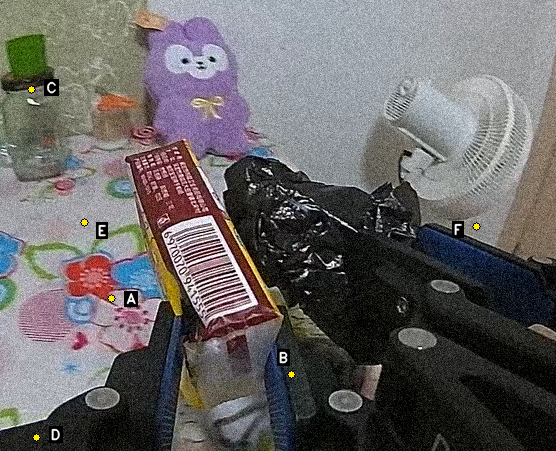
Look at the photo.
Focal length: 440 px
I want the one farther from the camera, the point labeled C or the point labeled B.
The point labeled C.
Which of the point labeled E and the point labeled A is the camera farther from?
The point labeled E.
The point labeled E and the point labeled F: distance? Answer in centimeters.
115.9 cm.
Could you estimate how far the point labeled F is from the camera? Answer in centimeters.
126.5 cm.
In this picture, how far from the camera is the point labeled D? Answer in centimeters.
6.8 cm.
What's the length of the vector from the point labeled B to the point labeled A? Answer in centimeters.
31.7 cm.
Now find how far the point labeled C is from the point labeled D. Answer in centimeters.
50.2 cm.
